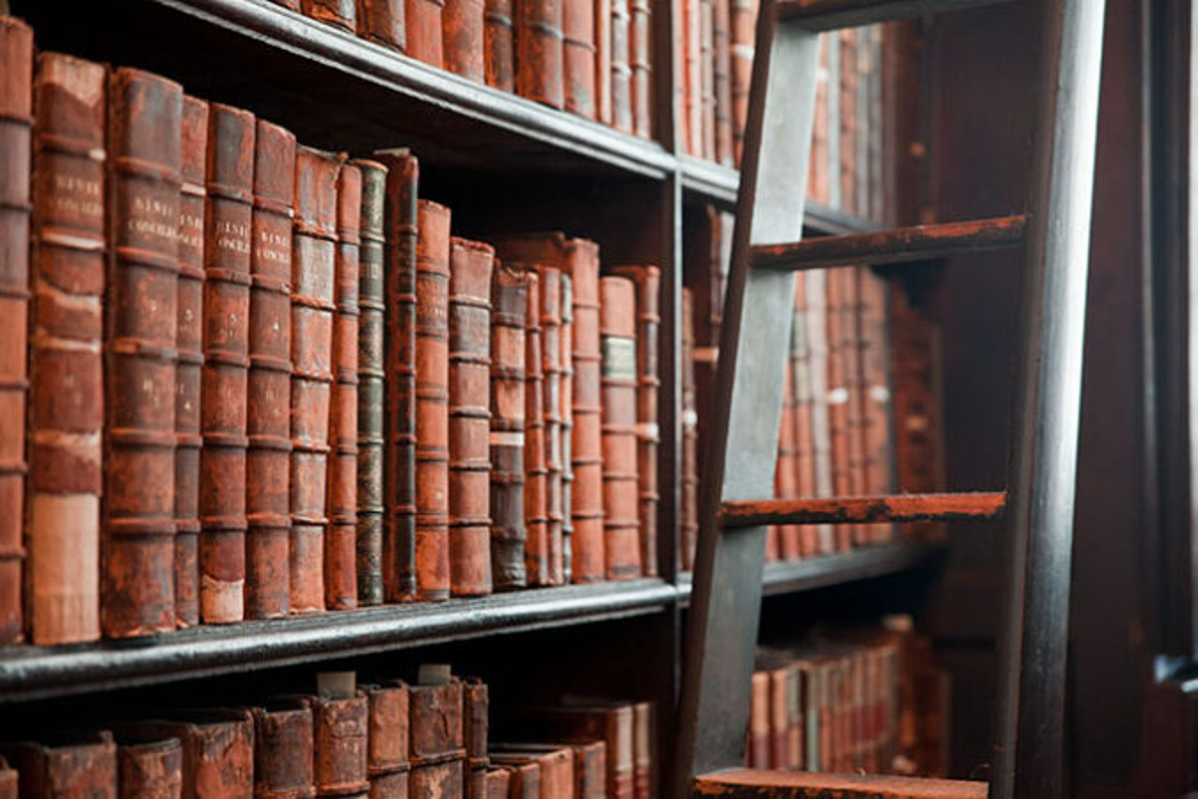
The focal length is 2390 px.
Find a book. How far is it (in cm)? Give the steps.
Location: (64, 352)
Endpoints: (64, 59), (64, 640)
Size in the image = 640 - 59 = 581 px
Physical size ~ 38.0 cm
Distance from the camera = focal length * physical size / size in the image = 2390 * 38.0 / 581 = 156.3 cm
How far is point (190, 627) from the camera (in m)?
1.647
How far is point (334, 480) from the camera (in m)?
1.814
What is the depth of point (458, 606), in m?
1.919
